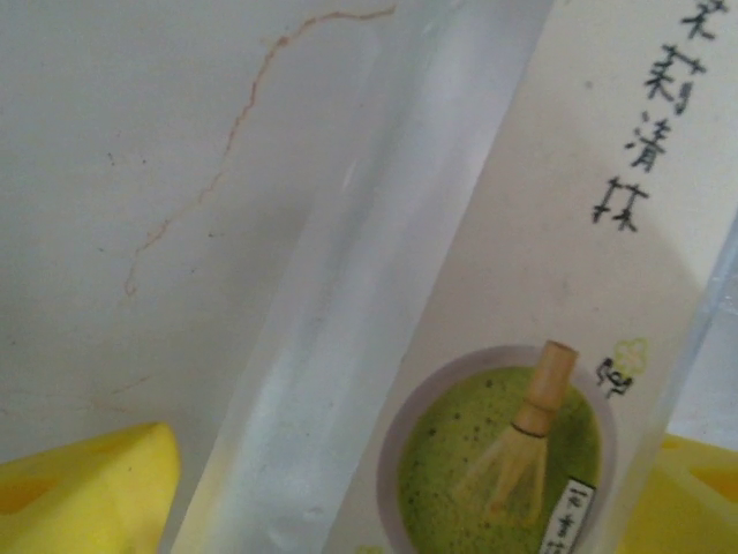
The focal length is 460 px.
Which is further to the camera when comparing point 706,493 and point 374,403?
point 374,403

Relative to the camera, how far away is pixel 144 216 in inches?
3.73

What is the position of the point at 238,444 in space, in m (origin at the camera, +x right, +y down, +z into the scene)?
(-0.030, 0.038, 0.103)

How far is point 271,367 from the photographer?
0.102 metres

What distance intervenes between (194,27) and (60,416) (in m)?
0.086

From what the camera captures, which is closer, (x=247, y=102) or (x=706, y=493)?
(x=706, y=493)

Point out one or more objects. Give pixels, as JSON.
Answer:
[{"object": "clear bottle", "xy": [381, 290]}]

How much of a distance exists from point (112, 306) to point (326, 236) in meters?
0.048

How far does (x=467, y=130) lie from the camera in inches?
4.17

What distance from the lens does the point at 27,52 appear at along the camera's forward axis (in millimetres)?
88

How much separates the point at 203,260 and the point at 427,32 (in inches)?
2.81

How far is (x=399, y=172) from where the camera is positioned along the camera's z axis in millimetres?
104

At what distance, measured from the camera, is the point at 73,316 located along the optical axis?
9.4 cm

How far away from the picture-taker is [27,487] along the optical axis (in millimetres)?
71

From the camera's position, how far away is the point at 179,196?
0.314ft

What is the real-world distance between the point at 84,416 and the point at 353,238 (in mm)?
69

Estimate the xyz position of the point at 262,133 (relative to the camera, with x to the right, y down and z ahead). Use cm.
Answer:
(-2.3, -3.1, 9.8)

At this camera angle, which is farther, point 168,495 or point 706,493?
point 168,495
